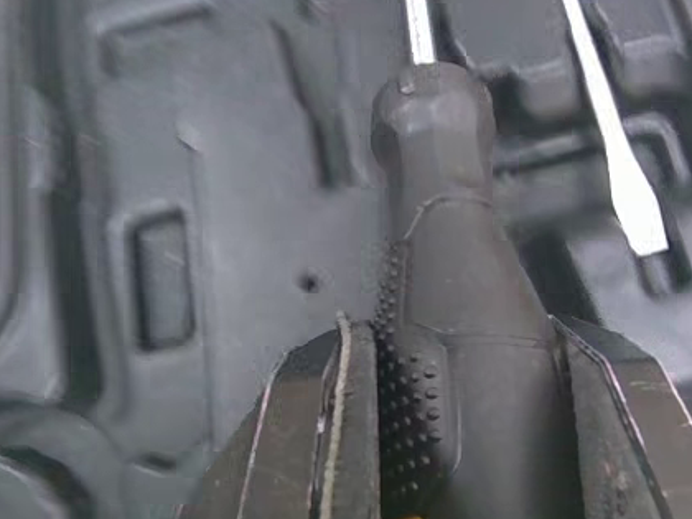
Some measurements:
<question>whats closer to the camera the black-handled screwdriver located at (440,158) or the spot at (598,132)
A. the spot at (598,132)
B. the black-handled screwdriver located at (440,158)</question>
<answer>B</answer>
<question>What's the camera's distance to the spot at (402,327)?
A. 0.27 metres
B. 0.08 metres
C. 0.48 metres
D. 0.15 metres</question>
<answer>B</answer>
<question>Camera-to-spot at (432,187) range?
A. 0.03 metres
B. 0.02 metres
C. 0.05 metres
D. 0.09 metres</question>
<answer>D</answer>
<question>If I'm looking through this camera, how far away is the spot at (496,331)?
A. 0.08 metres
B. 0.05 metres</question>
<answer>A</answer>
